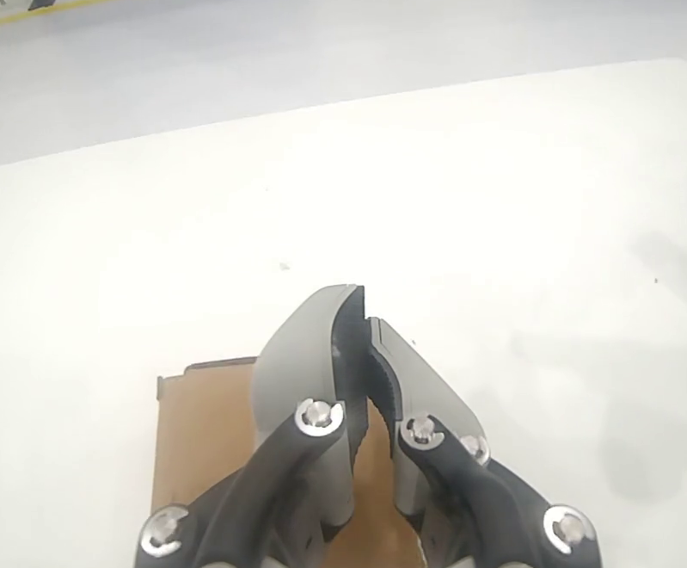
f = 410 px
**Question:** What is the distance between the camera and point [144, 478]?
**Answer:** ~8.5in

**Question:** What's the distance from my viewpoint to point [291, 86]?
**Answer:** ~68.4in

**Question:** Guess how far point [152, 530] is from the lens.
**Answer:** ~2.8in

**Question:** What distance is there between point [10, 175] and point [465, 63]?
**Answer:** ~69.9in

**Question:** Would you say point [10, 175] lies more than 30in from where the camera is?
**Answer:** nope

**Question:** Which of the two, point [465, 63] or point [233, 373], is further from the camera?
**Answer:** point [465, 63]

